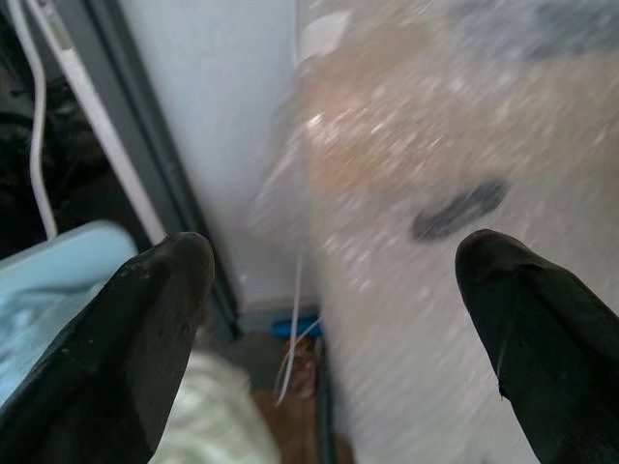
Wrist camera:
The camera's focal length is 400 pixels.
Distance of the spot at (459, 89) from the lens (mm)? 188 mm.
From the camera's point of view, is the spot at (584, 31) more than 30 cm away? No.
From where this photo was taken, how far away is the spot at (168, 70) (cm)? 70.1 cm.
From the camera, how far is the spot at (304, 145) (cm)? 21.5 cm.
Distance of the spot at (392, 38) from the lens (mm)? 198 mm.
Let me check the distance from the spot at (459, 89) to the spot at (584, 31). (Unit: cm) 5.7 cm.
